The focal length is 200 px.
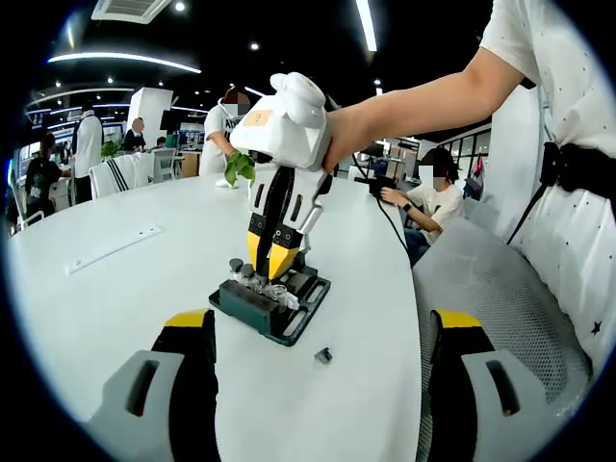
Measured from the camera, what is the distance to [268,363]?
177 mm

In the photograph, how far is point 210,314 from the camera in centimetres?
9.5

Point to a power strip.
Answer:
(107,248)

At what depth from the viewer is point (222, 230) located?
46.5 cm

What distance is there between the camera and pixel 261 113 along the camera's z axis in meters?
0.137

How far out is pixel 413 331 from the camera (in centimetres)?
24.5

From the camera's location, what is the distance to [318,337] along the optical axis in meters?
0.226

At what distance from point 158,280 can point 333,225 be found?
495 mm

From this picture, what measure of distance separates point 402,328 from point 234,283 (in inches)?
9.56

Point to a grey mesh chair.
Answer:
[500, 289]

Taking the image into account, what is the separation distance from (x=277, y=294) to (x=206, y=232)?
314 millimetres

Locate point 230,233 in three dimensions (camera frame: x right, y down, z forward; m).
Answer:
(-0.209, 0.020, 0.456)

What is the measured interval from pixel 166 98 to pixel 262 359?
6.756 meters

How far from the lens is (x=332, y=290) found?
1.062 ft

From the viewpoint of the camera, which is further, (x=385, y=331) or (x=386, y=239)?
(x=386, y=239)

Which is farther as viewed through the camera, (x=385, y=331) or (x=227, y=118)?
(x=227, y=118)

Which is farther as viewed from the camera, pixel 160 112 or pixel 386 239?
pixel 160 112

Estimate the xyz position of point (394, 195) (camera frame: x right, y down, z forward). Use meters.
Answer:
(0.414, -0.158, 1.035)

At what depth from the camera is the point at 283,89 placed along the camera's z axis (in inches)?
4.91
